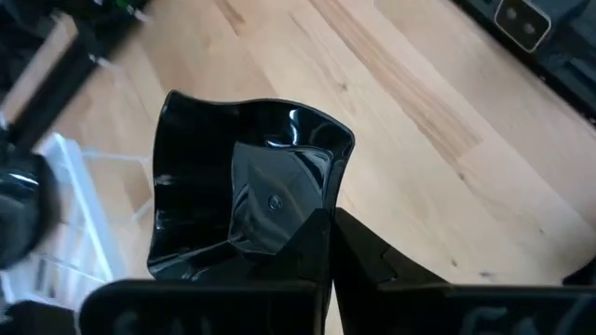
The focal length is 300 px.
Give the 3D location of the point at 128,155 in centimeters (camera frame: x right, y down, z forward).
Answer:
(-26.6, -2.3, 46.1)

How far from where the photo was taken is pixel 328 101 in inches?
12.84

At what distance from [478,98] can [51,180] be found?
1.245 ft

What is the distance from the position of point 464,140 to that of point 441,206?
0.061 m

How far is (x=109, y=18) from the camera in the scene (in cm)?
47.3

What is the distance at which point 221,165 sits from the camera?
0.130 metres

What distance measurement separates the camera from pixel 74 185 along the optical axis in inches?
10.12

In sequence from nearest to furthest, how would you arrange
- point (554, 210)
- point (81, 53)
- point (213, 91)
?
point (554, 210) → point (213, 91) → point (81, 53)

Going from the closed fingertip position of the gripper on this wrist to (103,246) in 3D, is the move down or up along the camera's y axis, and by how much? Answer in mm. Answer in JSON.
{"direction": "down", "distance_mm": 40}

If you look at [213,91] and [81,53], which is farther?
[81,53]

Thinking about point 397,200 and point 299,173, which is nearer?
point 299,173

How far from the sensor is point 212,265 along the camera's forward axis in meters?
0.124

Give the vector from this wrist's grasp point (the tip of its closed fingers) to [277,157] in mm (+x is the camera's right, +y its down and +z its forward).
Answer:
(-19, -24, 14)

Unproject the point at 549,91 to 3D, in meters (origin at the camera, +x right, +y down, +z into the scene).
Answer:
(0.204, -0.065, 0.244)

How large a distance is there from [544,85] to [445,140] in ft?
0.282

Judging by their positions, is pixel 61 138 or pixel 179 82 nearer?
pixel 61 138

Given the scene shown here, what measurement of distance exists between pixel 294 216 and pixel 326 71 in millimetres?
250

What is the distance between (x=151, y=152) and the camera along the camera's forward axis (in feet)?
1.442

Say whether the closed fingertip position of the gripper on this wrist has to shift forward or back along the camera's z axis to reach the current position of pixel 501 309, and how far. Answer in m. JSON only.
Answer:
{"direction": "back", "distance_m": 0.075}

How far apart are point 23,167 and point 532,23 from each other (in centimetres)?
41.1

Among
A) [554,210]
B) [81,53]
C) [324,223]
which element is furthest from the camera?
[81,53]

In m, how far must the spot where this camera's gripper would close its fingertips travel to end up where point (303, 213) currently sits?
0.013

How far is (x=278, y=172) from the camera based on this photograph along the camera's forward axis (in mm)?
123

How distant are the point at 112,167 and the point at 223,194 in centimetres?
43.5

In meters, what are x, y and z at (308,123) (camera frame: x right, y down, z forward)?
(0.003, -0.019, 0.120)

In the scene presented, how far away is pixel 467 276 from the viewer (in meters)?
0.253

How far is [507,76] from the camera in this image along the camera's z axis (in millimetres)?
258
